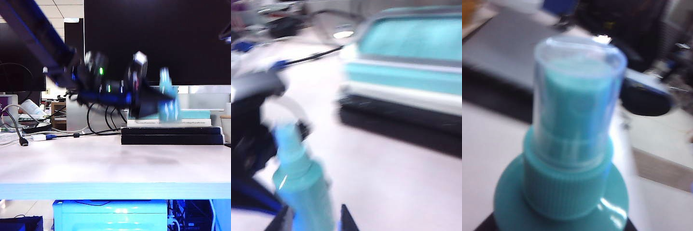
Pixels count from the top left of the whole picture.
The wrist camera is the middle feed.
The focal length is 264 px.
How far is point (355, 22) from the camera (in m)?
0.61
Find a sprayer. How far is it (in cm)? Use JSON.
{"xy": [305, 194], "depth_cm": 22.5}
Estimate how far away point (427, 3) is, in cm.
45.5
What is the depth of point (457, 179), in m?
0.34
